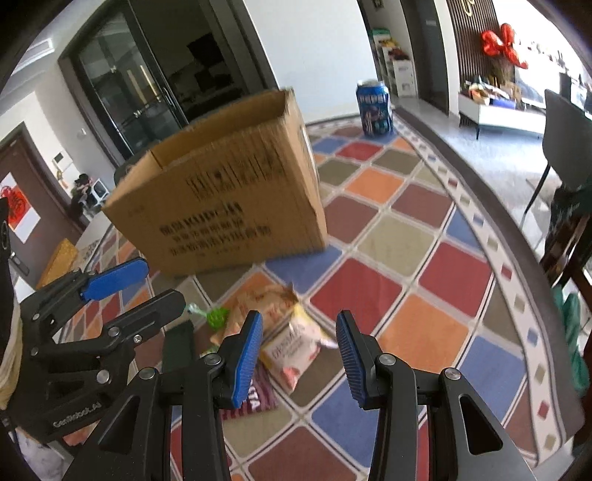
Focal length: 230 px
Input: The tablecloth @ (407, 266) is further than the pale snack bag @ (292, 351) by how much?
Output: ~52 millimeters
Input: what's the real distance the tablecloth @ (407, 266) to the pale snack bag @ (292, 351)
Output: ~135 millimeters
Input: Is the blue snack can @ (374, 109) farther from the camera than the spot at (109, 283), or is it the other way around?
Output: the blue snack can @ (374, 109)
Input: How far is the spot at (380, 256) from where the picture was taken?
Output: ~223 millimeters
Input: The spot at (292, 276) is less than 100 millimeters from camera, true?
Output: no
